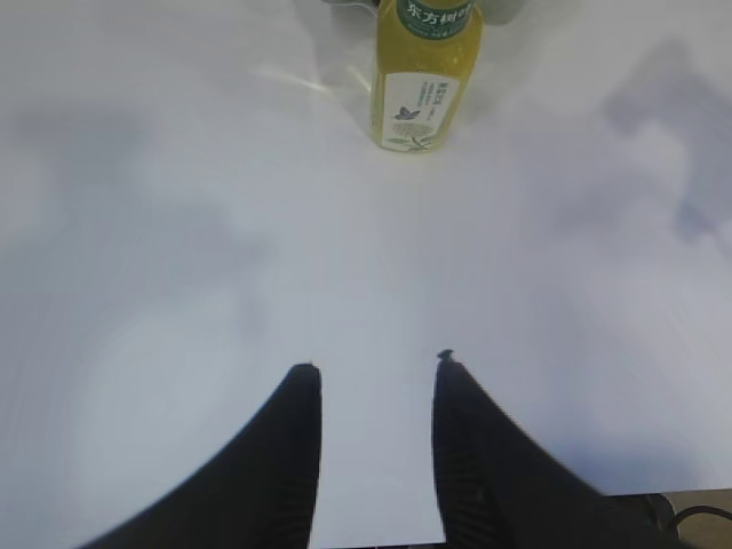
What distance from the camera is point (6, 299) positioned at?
41.8cm

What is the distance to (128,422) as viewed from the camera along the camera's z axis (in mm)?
405

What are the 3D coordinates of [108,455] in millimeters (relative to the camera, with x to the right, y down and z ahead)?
(-182, 141, 400)

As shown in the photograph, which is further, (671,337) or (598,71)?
(598,71)

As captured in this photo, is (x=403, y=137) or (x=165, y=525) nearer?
(x=165, y=525)

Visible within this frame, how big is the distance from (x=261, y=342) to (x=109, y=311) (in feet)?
0.376

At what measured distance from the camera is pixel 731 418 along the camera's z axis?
1.374 ft

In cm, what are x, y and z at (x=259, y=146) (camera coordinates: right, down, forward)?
(-8.5, -8.7, 44.7)

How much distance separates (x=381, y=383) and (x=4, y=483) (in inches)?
10.69

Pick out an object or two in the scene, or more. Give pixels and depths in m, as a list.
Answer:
- bottle [423, 74]: 0.326 m

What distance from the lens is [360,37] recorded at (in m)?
0.468

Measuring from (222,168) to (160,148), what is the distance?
51 millimetres

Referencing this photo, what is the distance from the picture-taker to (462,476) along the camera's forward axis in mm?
92

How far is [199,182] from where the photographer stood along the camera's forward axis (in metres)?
0.440

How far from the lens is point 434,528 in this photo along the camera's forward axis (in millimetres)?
398

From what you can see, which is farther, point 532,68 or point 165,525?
point 532,68

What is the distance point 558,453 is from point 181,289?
11.90 inches

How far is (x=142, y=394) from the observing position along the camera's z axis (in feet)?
1.340
